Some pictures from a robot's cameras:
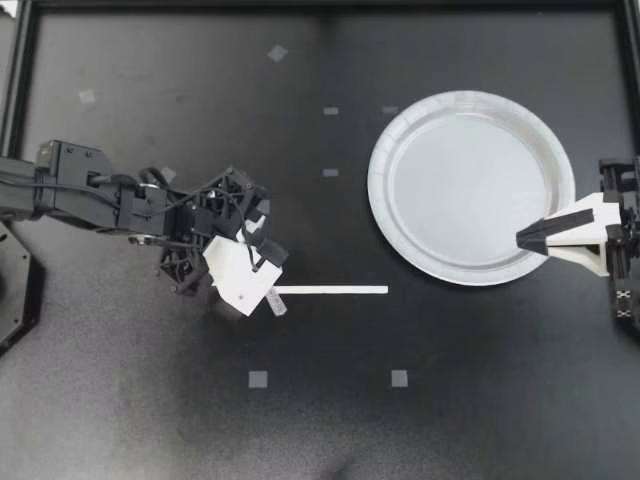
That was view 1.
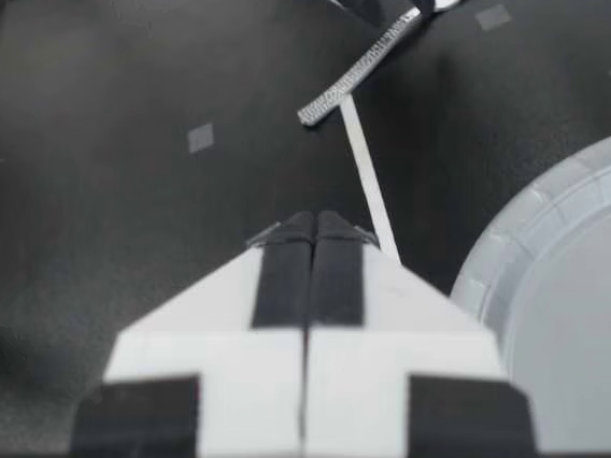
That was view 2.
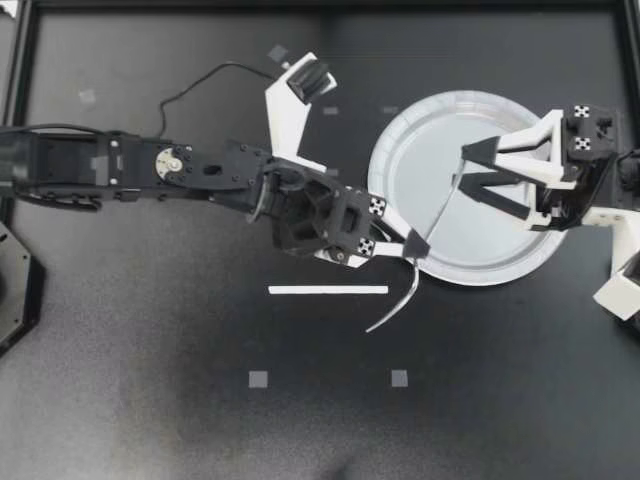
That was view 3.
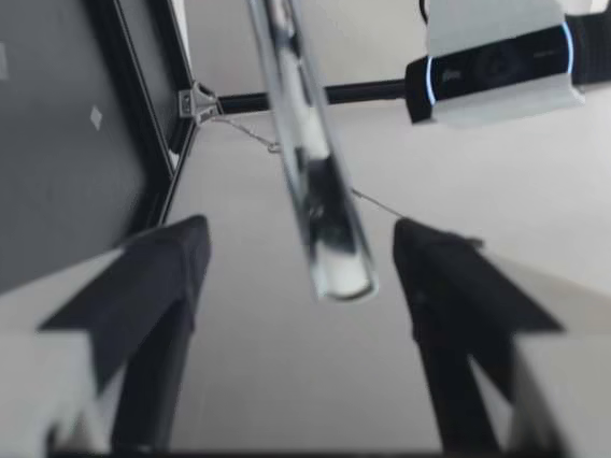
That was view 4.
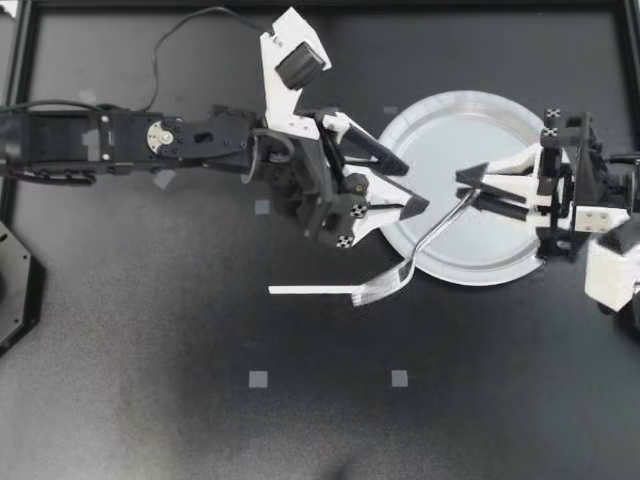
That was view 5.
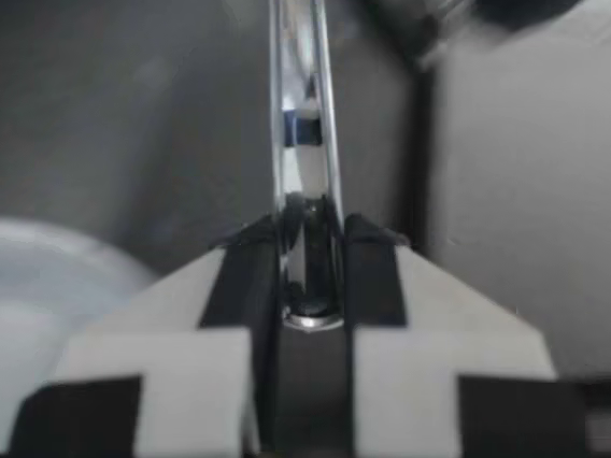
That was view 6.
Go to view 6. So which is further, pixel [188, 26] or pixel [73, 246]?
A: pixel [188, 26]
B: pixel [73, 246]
A
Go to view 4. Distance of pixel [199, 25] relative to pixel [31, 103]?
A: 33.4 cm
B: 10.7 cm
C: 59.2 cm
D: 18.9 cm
C
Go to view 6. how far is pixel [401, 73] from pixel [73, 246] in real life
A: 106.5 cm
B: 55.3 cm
B
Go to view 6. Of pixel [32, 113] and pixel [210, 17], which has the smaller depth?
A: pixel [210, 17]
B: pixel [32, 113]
B
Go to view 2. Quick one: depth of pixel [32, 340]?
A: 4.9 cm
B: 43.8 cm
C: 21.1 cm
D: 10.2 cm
B
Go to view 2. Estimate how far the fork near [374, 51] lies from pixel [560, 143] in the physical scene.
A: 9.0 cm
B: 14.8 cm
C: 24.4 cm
B
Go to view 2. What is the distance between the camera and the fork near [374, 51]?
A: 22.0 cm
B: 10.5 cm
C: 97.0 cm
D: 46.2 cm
D
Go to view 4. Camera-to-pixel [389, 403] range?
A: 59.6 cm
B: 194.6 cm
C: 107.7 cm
A
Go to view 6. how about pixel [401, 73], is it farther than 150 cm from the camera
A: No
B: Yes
A
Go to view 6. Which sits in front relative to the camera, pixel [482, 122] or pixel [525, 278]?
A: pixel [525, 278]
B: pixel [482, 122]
A
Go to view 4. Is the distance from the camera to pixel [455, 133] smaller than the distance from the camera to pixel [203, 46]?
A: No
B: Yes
B
